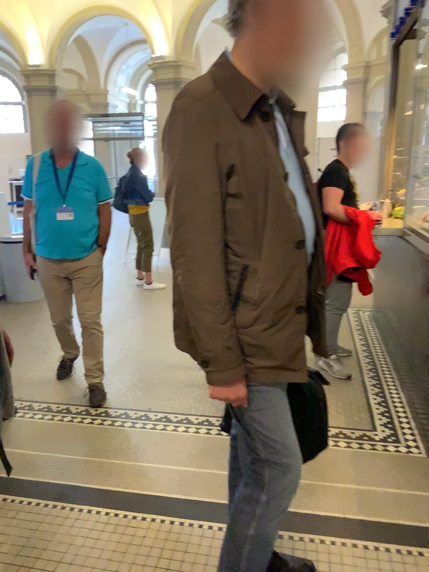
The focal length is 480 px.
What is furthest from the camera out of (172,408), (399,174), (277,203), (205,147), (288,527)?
(399,174)

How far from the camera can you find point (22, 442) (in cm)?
256

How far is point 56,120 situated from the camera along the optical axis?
2754 mm

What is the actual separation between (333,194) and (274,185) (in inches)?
83.6

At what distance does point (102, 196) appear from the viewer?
291 centimetres

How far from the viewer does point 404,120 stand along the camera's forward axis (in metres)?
3.17

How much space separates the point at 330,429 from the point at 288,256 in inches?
68.0

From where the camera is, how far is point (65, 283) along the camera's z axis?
2.97 m

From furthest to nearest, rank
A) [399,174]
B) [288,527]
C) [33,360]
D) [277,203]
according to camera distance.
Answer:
[33,360]
[399,174]
[288,527]
[277,203]

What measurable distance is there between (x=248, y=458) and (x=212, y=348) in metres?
0.38

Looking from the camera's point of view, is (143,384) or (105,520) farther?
(143,384)

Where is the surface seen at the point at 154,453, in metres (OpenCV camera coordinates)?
(-0.31, 0.86, 2.42)

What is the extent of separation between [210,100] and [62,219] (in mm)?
1859

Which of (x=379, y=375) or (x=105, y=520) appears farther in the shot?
(x=379, y=375)

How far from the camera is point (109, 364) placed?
3.54 meters

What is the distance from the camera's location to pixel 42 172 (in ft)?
9.22

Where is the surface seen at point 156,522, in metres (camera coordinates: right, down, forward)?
(-0.24, 0.98, 1.95)

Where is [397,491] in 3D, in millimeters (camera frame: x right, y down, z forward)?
(807, 917, 2109)

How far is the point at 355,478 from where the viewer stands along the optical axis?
86.8 inches

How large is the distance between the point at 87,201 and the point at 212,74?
1834 millimetres

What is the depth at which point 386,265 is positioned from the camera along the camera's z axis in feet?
11.5

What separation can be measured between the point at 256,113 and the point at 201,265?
16.4 inches

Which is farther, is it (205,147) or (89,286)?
(89,286)
